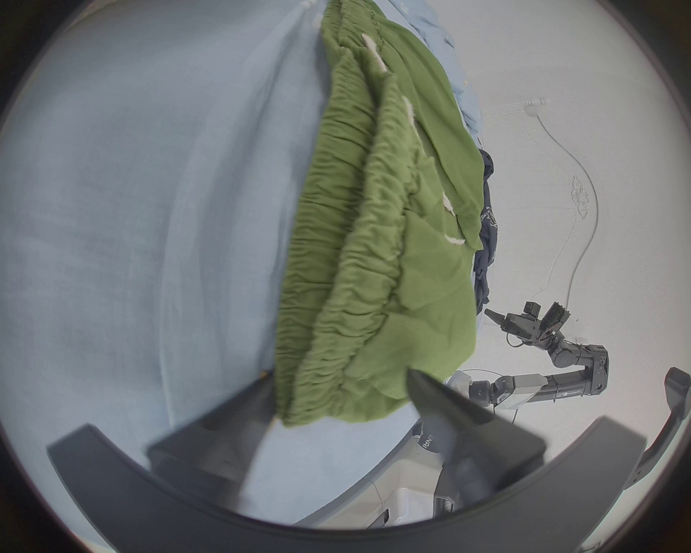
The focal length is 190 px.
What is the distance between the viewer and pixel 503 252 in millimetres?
769

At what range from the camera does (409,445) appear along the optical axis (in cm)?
22.7

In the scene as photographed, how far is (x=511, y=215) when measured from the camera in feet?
2.419

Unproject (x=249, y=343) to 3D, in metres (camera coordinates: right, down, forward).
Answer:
(-0.037, 0.025, 0.064)

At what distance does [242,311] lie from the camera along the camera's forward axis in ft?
0.204

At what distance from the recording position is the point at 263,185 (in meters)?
0.064

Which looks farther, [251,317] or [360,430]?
[360,430]

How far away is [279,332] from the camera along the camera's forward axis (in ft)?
0.239

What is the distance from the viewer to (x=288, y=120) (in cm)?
6.6

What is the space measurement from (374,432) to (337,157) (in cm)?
20.8

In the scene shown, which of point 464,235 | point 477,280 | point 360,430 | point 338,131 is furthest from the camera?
point 477,280

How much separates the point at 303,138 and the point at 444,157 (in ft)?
0.480

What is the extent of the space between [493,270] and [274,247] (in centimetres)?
107.3

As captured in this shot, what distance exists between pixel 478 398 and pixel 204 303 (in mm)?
662

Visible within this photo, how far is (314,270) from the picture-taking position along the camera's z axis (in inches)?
2.95

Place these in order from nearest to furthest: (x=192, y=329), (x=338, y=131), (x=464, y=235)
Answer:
(x=192, y=329)
(x=338, y=131)
(x=464, y=235)

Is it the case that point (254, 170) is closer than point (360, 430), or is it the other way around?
point (254, 170)

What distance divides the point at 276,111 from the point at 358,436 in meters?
0.213

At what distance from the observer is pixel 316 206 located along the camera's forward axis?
7.3cm

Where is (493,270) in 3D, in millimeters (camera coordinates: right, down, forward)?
(758, -31, 799)

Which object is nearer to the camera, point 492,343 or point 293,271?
point 293,271

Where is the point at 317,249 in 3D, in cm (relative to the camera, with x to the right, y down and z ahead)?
(-1.1, -1.1, 7.4)

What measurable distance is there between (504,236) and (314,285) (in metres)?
1.097
